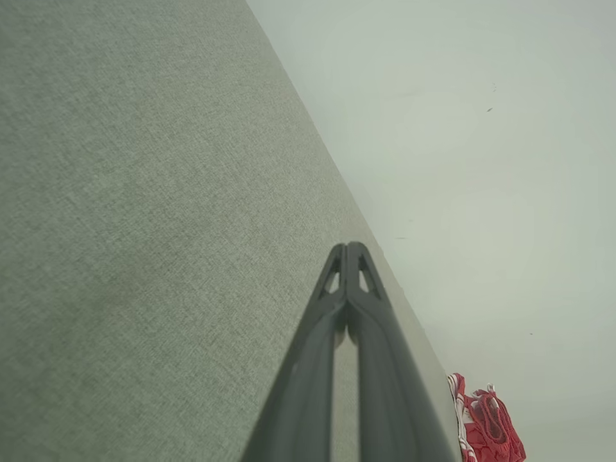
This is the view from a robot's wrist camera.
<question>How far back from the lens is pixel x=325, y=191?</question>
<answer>around 40.0 cm</answer>
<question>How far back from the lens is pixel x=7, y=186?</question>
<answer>around 13.1 cm</answer>
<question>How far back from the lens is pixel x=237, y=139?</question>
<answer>around 27.5 cm</answer>
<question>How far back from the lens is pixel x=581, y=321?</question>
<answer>around 64.6 cm</answer>
